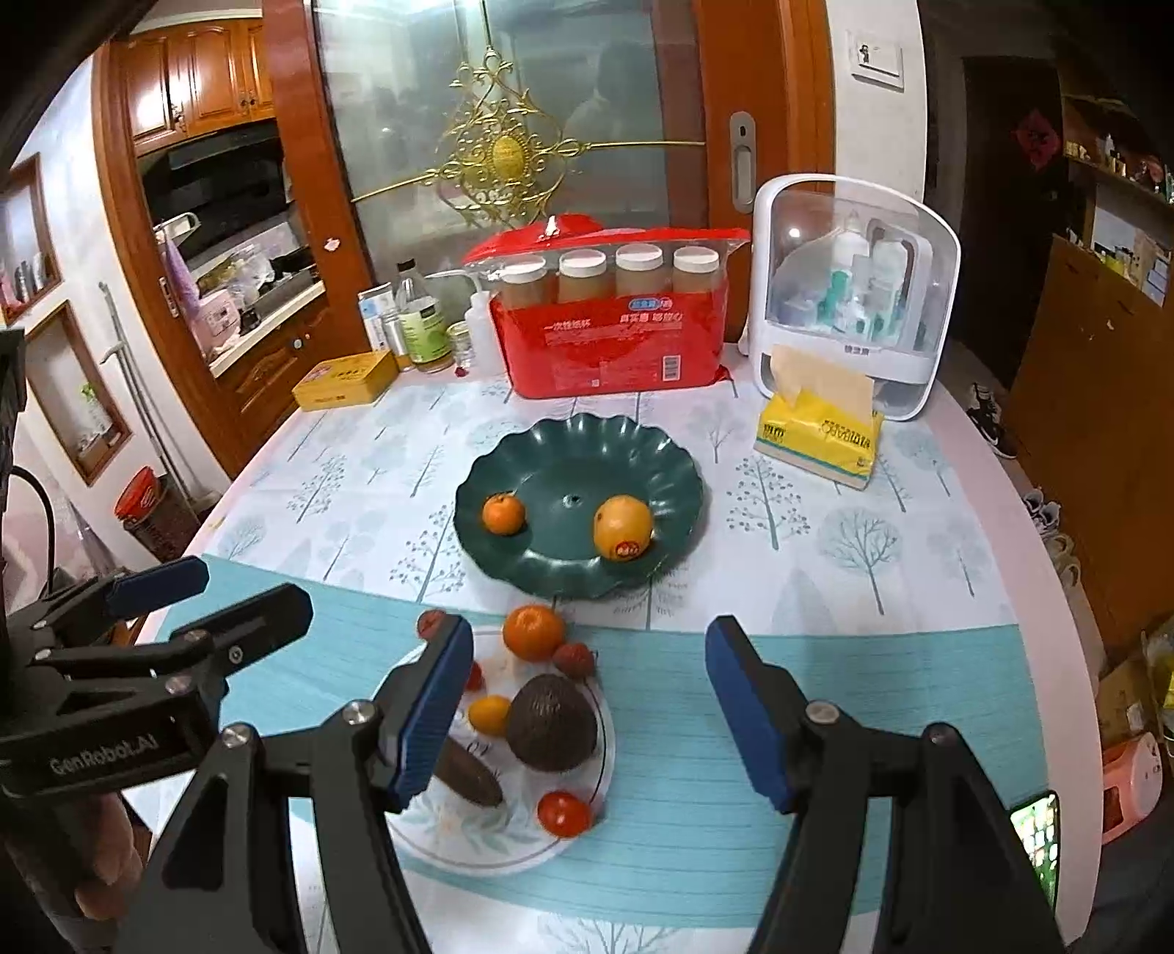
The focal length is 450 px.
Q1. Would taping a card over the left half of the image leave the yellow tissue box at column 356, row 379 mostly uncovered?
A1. No

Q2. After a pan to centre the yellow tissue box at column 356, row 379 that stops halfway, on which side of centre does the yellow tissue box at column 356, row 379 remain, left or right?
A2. Left

